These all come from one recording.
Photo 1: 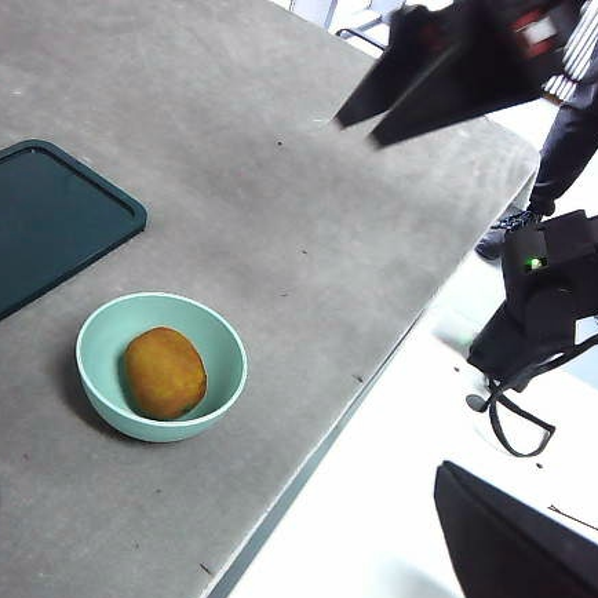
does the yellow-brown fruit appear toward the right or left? left
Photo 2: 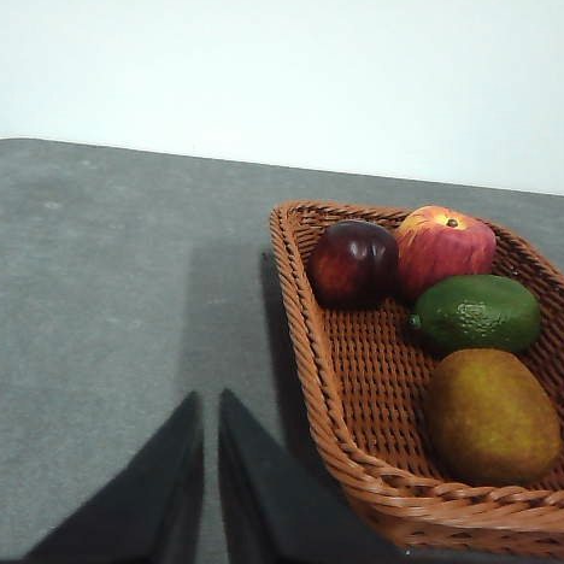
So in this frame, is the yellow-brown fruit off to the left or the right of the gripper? right
